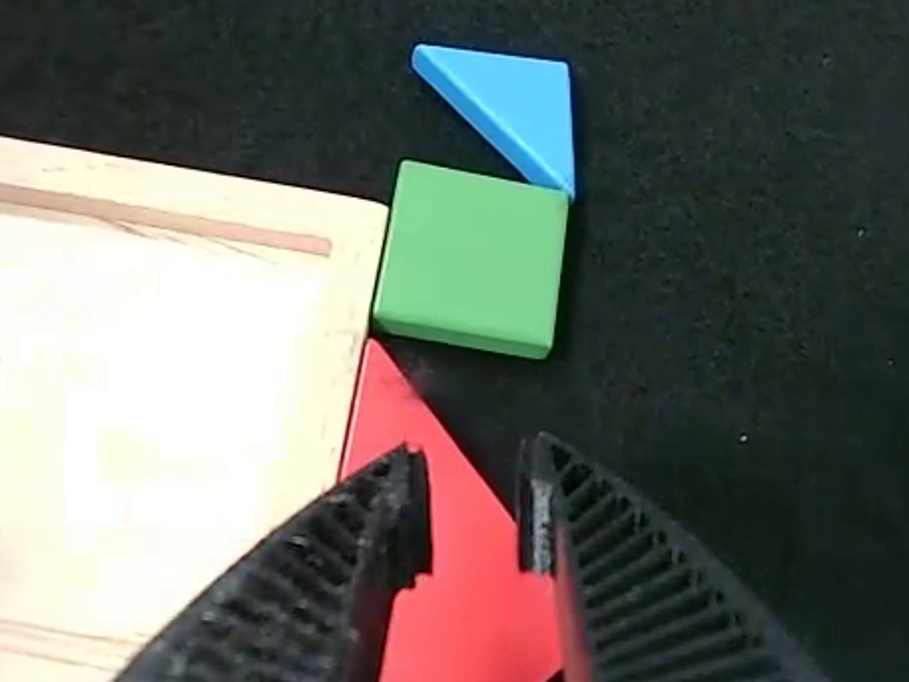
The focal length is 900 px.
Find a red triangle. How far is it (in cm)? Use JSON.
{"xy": [475, 645], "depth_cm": 15.7}
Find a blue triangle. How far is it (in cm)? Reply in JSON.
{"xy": [515, 96], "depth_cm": 19.4}
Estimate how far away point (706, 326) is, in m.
0.191
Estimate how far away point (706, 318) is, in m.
0.191
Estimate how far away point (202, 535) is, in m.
0.161
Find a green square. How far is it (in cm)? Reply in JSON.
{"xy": [469, 274], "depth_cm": 17.7}
